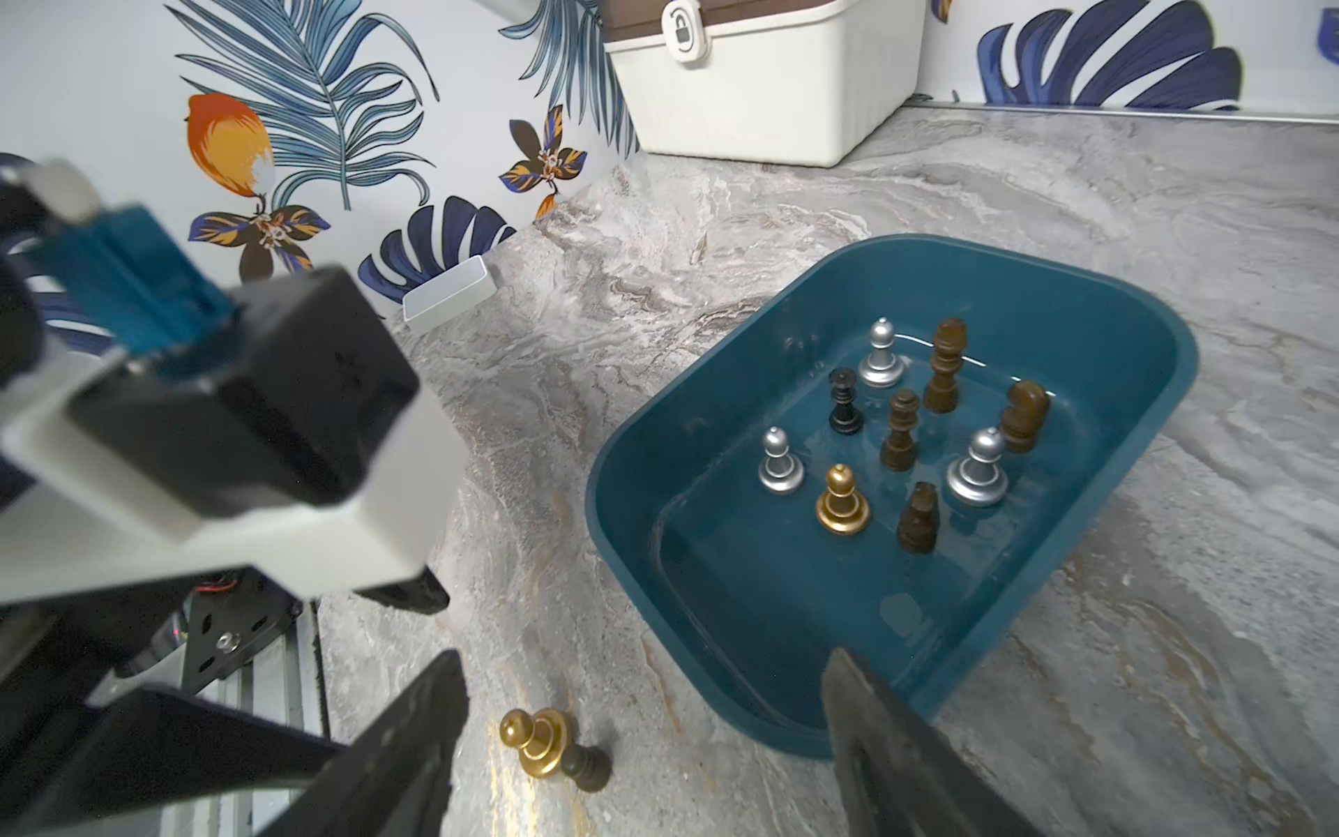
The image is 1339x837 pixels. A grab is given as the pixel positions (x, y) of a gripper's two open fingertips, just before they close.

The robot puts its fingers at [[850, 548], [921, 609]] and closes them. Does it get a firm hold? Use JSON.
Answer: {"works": false, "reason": "misses"}

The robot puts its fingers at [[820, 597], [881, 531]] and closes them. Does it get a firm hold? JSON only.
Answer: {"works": false, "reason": "finger_hits_object"}

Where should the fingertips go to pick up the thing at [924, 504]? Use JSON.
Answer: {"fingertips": [[874, 522], [963, 548]]}

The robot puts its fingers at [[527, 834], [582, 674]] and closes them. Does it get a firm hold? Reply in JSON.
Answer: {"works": true}

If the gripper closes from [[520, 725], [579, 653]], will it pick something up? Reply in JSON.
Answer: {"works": false, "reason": "slips"}

